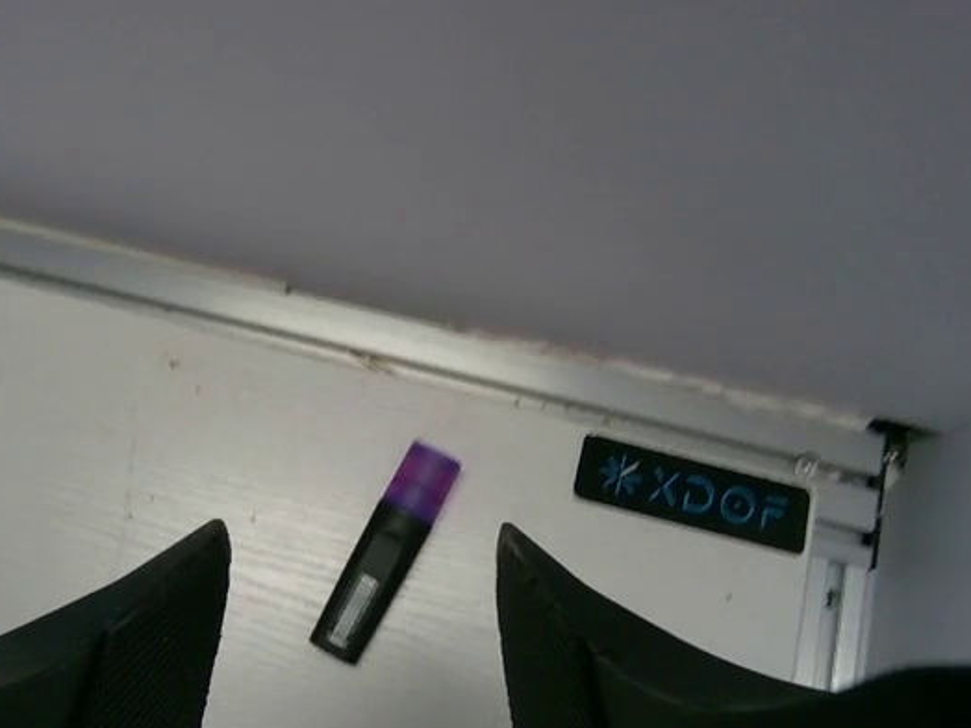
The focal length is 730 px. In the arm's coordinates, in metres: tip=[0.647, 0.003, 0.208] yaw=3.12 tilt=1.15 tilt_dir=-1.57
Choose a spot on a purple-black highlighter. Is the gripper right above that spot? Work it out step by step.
Purple-black highlighter: pixel (388, 578)
Spot straight below the gripper: (390, 599)
Gap right in the picture: about -0.001 m
Gap up in the picture: about 0.009 m
Picture right, in the arm's axes = (cos(yaw), sin(yaw)) = (cos(3.12), sin(3.12)) = (-1.000, 0.022)
Picture up, in the arm's axes = (-sin(yaw), cos(yaw)) = (-0.022, -1.000)
Move = gap right * picture right + gap up * picture up = -0.001 * (-1.000, 0.022) + 0.009 * (-0.022, -1.000) = (0.001, -0.009) m
Goal = tip + move = (0.647, 0.003) + (0.001, -0.009) = (0.648, -0.006) m
Distance to move = sqrt(0.001^2 + (-0.009)^2) = 0.009 m
Lined up (within 0.02 m)? 0.009 < 0.02, so yes
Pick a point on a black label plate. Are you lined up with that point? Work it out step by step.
Black label plate: pixel (693, 493)
Spot straight below the gripper: (390, 599)
Gap right in the picture: about 0.146 m
Gap up in the picture: about 0.051 m
Picture right, in the arm's axes = (cos(yaw), sin(yaw)) = (cos(3.12), sin(3.12)) = (-1.000, 0.022)
Picture up, in the arm's axes = (-sin(yaw), cos(yaw)) = (-0.022, -1.000)
Move = gap right * picture right + gap up * picture up = 0.146 * (-1.000, 0.022) + 0.051 * (-0.022, -1.000) = (-0.147, -0.048) m
Goal = tip + move = (0.647, 0.003) + (-0.147, -0.048) = (0.500, -0.045) m
Distance to move = sqrt((-0.147)^2 + (-0.048)^2) = 0.155 m
Lined up (within 0.02 m)? 0.155 >= 0.02, so no
